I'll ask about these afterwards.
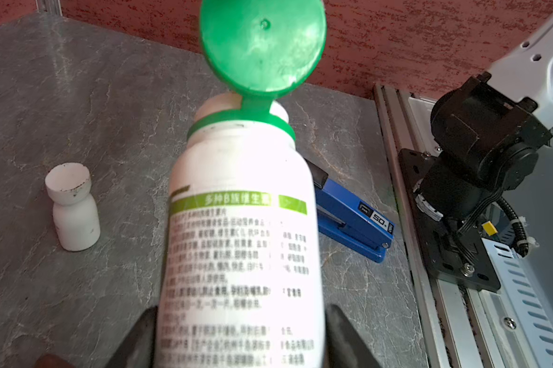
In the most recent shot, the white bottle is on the left.
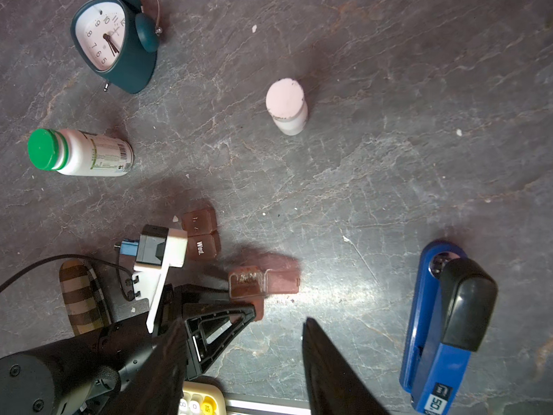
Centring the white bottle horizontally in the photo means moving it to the right.
